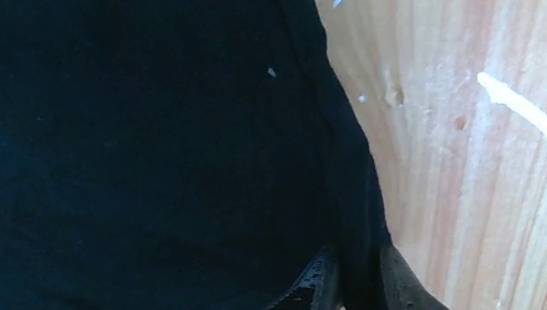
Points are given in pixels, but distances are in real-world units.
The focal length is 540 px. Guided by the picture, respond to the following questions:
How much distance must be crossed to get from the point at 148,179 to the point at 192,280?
33 mm

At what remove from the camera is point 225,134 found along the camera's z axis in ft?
0.457

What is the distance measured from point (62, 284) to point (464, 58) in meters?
0.127

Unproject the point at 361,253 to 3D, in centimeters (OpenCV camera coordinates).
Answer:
(2.5, 2.8, 14.6)

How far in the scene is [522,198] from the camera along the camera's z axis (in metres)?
0.140

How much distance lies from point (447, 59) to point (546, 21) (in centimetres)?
2.6

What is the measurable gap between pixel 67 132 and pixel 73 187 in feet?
0.049

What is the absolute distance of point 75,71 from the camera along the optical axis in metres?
0.138

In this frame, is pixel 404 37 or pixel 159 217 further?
pixel 159 217

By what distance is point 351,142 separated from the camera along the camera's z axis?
5.41 inches

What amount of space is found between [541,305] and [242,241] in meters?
0.093

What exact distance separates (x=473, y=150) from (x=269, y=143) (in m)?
0.054

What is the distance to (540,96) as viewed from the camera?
5.12 inches

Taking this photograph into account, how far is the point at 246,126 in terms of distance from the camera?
13.8 cm

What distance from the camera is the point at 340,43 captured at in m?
0.132

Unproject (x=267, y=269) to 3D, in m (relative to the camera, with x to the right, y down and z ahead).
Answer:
(-0.001, 0.033, 0.152)

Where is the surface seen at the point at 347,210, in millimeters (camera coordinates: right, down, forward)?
(20, 15, 142)

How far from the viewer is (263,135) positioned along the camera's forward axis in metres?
0.138

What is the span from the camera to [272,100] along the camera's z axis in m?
0.135
